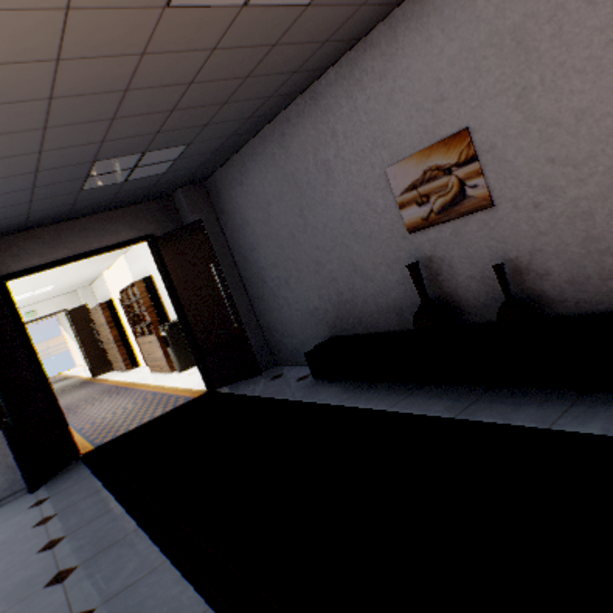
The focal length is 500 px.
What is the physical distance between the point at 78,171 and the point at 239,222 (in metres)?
2.46

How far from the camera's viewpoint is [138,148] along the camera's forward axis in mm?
4956

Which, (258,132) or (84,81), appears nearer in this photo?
(84,81)

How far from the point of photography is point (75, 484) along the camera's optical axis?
5.66 metres

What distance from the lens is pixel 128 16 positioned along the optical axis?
2.70 meters

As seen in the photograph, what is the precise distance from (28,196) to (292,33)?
3.34 m

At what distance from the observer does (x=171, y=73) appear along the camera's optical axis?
3.57m

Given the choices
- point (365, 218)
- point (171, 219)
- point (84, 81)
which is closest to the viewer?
point (84, 81)

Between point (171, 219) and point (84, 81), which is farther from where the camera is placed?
point (171, 219)

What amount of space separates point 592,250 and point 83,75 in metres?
3.49

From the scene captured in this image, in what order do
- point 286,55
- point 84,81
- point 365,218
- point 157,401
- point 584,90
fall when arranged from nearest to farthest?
point 584,90, point 84,81, point 286,55, point 365,218, point 157,401

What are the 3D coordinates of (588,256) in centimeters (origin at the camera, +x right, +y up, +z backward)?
(192, 34, -322)

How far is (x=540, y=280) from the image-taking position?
3.58m

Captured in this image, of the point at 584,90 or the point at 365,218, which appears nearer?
the point at 584,90

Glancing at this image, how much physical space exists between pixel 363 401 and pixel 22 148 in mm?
3523

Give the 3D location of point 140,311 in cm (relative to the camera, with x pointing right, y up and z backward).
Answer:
(-377, -6, -1177)

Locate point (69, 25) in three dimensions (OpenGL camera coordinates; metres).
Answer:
(-1.23, 1.47, -2.62)

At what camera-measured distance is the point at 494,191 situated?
11.9 ft

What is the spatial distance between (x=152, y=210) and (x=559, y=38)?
604 cm

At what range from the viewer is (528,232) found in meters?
3.52

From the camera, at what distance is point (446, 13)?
3407 millimetres

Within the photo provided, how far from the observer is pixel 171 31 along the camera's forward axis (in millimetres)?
3004

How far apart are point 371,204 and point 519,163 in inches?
64.4
